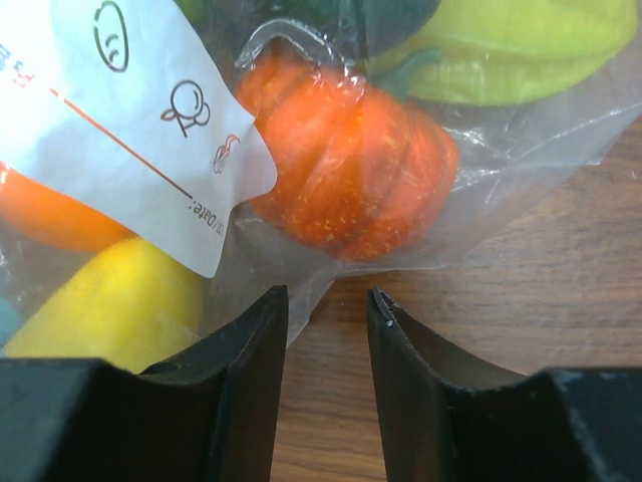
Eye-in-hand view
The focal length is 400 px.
Does the TCP fall short of the orange pumpkin at (x=366, y=163) after 2 cm along its heading?
=> no
left or right of the jaws: the orange pumpkin at (x=366, y=163)
Reply in plain English.
=> right
